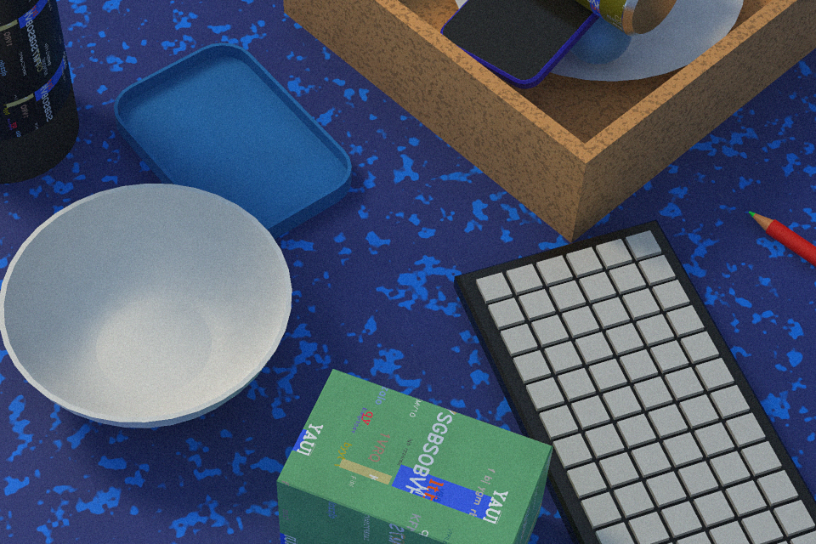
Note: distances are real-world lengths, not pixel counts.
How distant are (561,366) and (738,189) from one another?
187 mm

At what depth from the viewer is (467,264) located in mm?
1001

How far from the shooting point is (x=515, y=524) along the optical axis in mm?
820

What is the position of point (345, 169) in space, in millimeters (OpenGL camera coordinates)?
(-38, 63, -1036)

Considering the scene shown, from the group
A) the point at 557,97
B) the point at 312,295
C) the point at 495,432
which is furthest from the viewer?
the point at 557,97

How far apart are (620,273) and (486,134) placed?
118mm

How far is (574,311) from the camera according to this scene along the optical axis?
0.962 metres

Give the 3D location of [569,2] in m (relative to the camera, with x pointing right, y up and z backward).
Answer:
(0.100, 0.168, -1.047)

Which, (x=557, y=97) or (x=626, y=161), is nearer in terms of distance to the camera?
(x=626, y=161)

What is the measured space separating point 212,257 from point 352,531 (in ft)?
0.683

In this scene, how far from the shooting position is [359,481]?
83.1 cm

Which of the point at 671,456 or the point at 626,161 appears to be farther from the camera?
the point at 626,161

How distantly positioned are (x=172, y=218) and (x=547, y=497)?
0.268 meters

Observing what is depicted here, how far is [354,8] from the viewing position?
3.429 feet

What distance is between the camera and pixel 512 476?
83.5cm

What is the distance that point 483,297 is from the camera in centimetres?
96.9

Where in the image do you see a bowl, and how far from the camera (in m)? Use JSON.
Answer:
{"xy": [145, 304], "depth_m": 0.972}

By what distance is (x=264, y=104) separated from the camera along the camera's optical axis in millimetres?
1065
